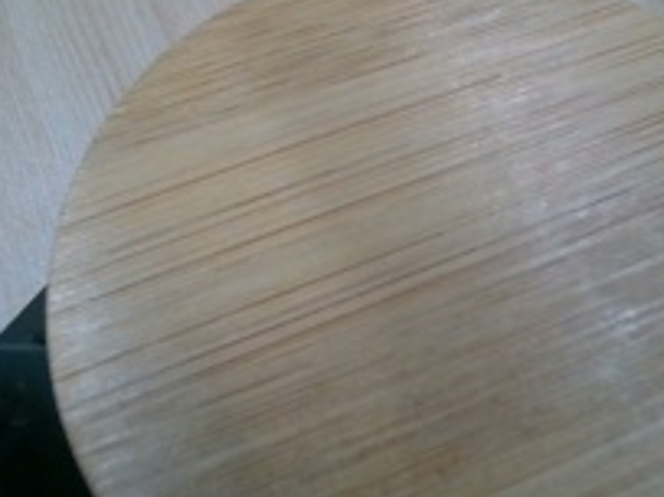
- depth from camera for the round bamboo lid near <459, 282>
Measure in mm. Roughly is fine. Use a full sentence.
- Along the camera's viewing axis, the round bamboo lid near <459, 282> is 55 millimeters out.
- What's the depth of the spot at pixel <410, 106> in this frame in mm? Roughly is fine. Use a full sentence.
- Seen from the camera, the spot at pixel <410, 106> lies at a depth of 61 millimeters.
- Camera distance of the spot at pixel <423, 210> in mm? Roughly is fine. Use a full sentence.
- The estimated depth of the spot at pixel <423, 210> from the camera is 57 millimeters.
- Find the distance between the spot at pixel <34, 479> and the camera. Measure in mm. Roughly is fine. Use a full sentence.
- The camera is separated from the spot at pixel <34, 479> by 77 millimeters.
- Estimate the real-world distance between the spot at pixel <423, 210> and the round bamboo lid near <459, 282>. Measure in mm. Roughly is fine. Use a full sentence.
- The spot at pixel <423, 210> and the round bamboo lid near <459, 282> sit about 7 millimeters from each other.
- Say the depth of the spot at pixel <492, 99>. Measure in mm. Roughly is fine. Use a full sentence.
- The spot at pixel <492, 99> is at a depth of 61 millimeters.
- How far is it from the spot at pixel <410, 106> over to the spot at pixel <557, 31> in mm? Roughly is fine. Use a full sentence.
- Measured point to point, the spot at pixel <410, 106> and the spot at pixel <557, 31> are 16 millimeters apart.
